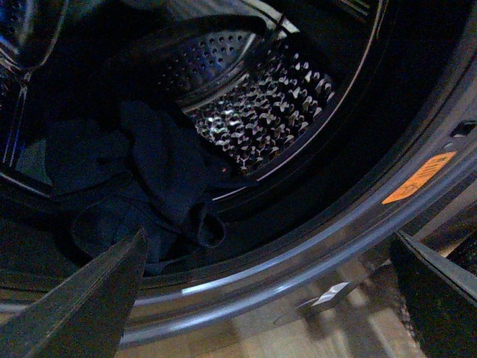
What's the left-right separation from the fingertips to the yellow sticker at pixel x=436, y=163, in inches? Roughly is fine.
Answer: Right by 6 in
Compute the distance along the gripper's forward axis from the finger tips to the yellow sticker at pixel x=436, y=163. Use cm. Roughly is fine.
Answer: 14 cm
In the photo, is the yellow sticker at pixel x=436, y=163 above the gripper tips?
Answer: Yes
